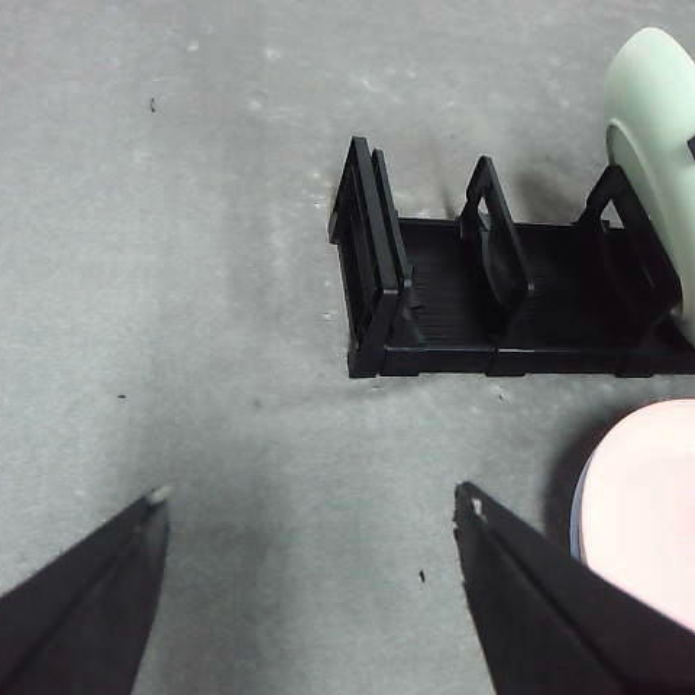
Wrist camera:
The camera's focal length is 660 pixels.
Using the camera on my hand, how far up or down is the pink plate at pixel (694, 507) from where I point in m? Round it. 0.14 down
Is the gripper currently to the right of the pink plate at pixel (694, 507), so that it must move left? no
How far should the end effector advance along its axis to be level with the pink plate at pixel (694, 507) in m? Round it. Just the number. 0.20
